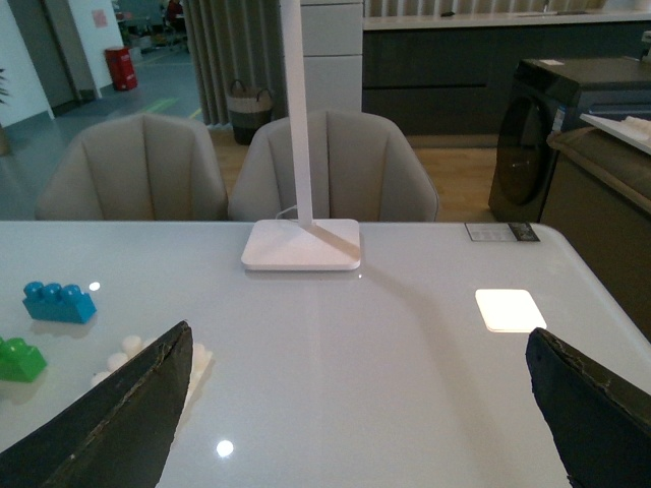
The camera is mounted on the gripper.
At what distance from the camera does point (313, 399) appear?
It's roughly 0.512 m from the lens.
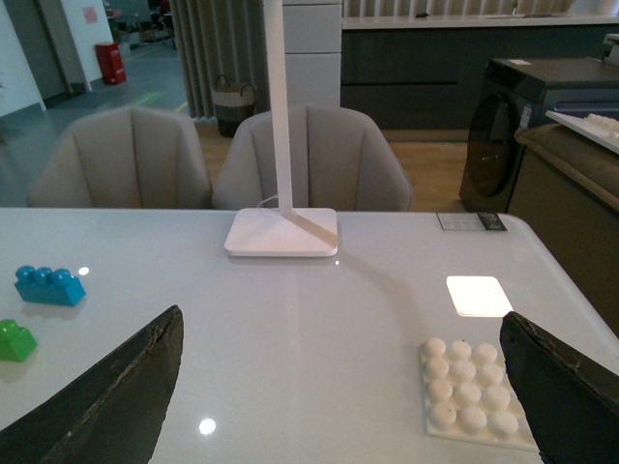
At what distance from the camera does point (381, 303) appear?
It's roughly 0.640 m from the lens.
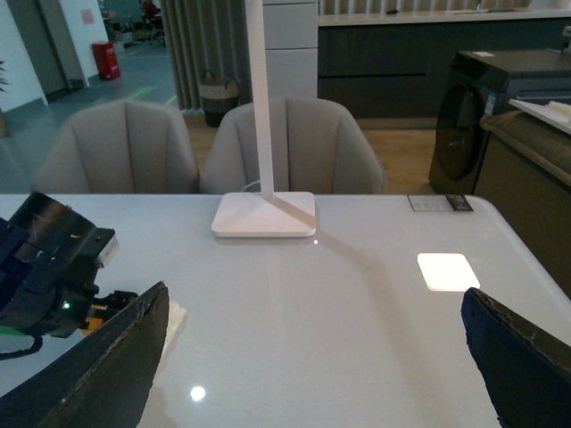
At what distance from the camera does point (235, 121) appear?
It's roughly 1.019 m from the lens.
